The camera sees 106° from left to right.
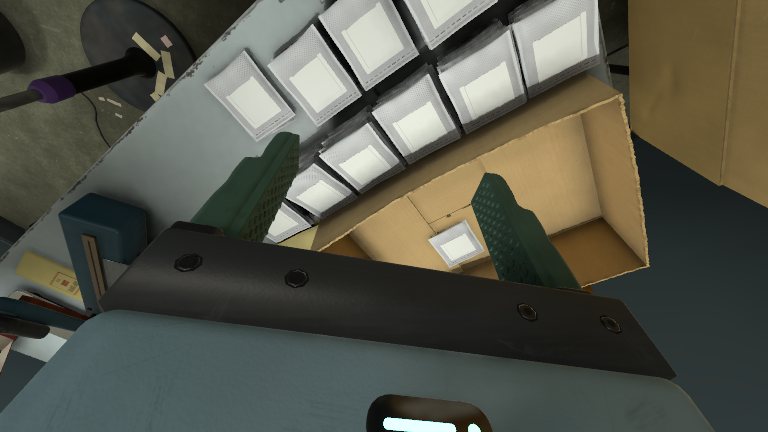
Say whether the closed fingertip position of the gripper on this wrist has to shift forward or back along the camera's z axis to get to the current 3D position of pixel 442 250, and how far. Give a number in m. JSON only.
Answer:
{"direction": "forward", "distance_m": 0.392}

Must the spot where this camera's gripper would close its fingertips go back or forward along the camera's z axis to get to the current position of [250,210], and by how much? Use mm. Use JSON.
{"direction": "back", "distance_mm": 59}

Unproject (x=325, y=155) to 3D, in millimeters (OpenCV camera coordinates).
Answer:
(-71, -74, 358)

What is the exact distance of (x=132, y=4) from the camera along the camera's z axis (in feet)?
3.04

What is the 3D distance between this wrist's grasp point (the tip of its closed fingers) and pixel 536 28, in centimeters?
25.1

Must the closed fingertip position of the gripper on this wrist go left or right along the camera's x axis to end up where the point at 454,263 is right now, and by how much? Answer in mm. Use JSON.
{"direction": "right", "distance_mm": 132}

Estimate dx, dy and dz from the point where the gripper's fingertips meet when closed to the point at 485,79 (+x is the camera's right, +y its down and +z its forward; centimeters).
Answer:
(10.3, -12.1, 15.9)

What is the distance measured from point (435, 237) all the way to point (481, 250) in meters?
0.10

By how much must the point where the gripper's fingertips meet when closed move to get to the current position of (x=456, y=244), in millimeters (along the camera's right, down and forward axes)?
(128, 75, 383)

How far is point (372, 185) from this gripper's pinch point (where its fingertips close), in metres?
0.27

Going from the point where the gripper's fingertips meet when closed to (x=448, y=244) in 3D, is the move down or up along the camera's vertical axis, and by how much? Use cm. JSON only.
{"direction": "down", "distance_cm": 7.5}

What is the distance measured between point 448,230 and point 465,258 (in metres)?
0.08

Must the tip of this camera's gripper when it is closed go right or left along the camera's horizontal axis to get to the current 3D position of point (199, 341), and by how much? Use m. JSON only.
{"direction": "left", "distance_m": 0.032}

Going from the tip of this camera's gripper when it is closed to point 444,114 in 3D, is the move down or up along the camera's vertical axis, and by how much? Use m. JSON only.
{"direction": "up", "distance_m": 0.096}

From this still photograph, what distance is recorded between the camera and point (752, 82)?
394mm

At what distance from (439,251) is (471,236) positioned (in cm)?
6.4

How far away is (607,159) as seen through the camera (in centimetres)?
37.5

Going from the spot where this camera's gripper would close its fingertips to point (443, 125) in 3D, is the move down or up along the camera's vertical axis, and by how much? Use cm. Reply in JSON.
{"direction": "up", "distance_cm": 8.6}

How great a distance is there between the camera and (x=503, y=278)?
0.379ft

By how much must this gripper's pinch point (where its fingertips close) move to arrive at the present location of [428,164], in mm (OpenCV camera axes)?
(53, -43, 226)
